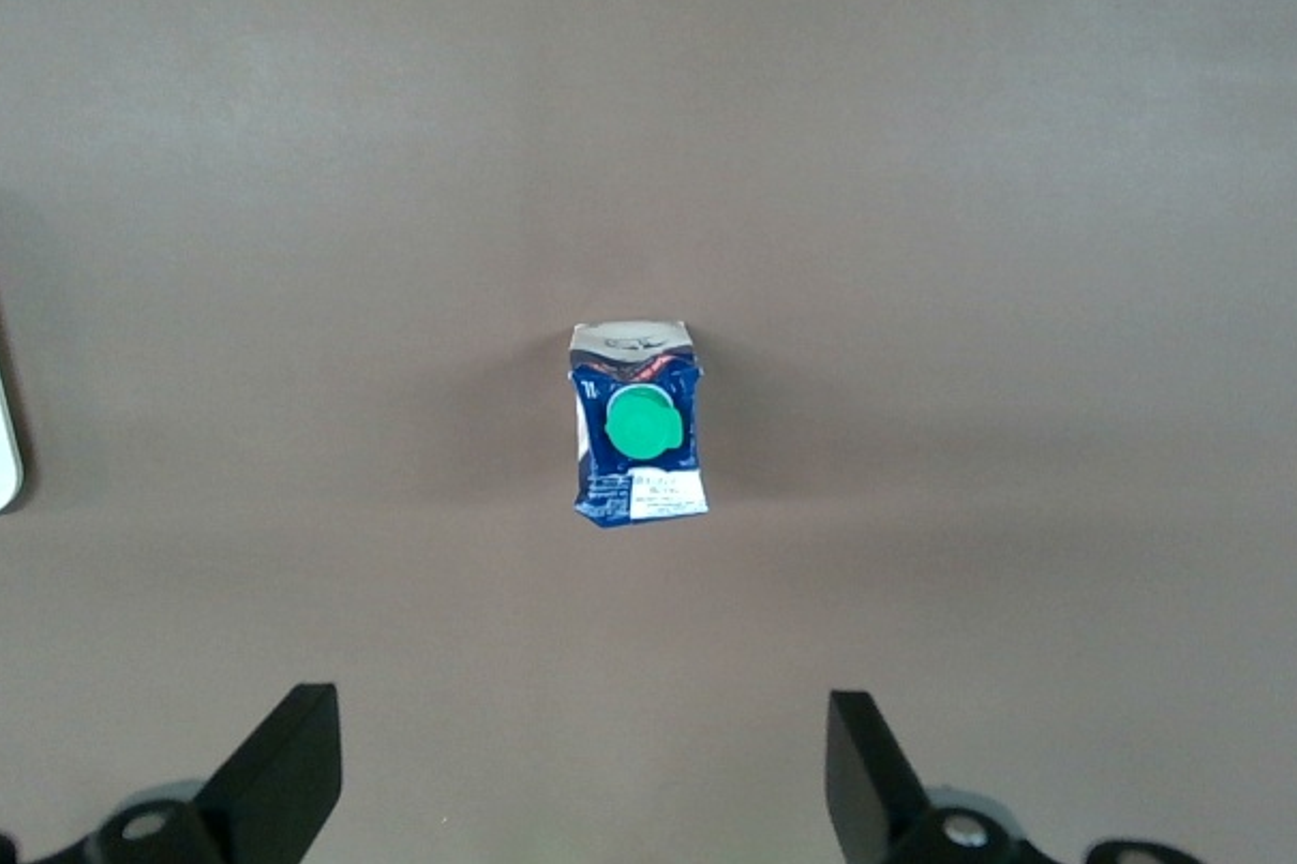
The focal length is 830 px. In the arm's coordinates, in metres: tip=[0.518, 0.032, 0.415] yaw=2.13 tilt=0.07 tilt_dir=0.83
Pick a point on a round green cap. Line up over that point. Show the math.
Round green cap: at (644, 425)
Spot straight below the gripper: (609, 447)
Error right in the picture ≈ 0.016 m
Error up in the picture ≈ 0.012 m
Picture right, in the arm's axes = (cos(yaw), sin(yaw)) = (cos(2.13), sin(2.13)) = (-0.531, 0.848)
Picture up, in the arm's axes = (-sin(yaw), cos(yaw)) = (-0.848, -0.531)
Move = error right × picture right + error up × picture up = 0.016 × (-0.531, 0.848) + 0.012 × (-0.848, -0.531) = (-0.019, 0.007) m
Goal = tip + move = (0.518, 0.032) + (-0.019, 0.007) = (0.499, 0.039) m
Distance to move = √((-0.019)² + 0.007²) = 0.02025 m
Lined up already (within 0.02 m)? 0.02025 ≥ 0.02, so no
